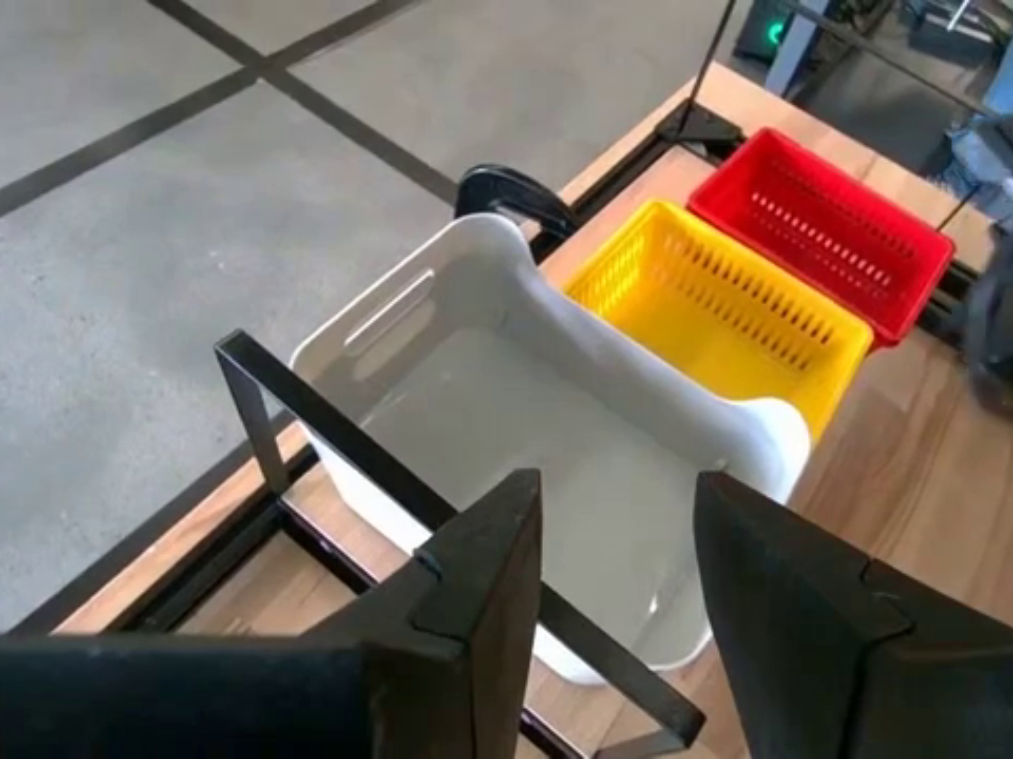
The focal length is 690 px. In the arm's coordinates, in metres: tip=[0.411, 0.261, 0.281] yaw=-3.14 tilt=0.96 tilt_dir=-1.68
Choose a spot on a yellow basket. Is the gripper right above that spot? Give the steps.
Yellow basket: pixel (701, 302)
Where the gripper would land: (501, 740)
Gap right in the picture ≈ 0.116 m
Gap up in the picture ≈ 0.262 m
Picture right, in the arm's axes = (cos(yaw), sin(yaw)) = (cos(-3.14), sin(-3.14)) = (-1.000, -0.002)
Picture up, in the arm's axes = (-sin(yaw), cos(yaw)) = (0.002, -1.000)
Move = gap right * picture right + gap up * picture up = 0.116 * (-1.000, -0.002) + 0.262 * (0.002, -1.000) = (-0.115, -0.262) m
Target = tip + move = (0.411, 0.261) + (-0.115, -0.262) = (0.296, -0.001) m
Distance to move = sqrt((-0.115)^2 + (-0.262)^2) = 0.286 m
Lined up (within 0.02 m)? 0.286 >= 0.02, so no
